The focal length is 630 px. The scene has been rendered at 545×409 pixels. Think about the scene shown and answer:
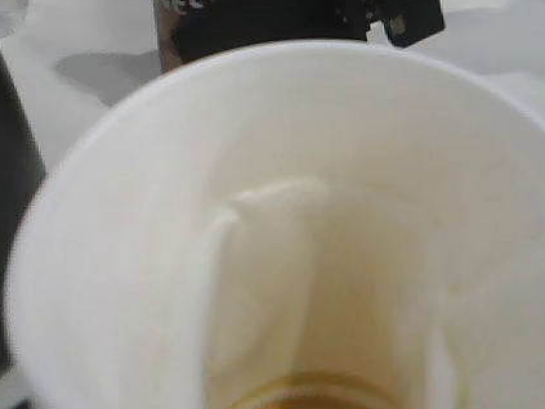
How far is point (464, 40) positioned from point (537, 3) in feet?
0.26

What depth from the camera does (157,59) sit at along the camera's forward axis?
1.032 feet

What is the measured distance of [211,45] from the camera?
22.2cm

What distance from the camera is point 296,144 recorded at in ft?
0.35

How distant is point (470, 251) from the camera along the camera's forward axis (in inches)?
3.95

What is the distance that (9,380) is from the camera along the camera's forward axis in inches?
7.14

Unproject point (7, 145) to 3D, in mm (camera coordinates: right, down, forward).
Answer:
(-66, -15, 159)

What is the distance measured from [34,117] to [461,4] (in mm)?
257

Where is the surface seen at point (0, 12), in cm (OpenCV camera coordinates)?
(-13.9, -9.9, 32.3)

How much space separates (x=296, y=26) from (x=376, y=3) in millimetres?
30

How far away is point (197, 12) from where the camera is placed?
0.724 ft

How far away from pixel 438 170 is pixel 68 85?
0.23m

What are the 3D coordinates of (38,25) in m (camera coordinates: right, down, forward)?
(-0.127, -0.097, 0.339)

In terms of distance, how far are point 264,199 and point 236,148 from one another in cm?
1.2

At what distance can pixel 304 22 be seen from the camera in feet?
0.72

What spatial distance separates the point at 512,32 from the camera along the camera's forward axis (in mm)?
352

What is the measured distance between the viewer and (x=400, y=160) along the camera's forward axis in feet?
0.34
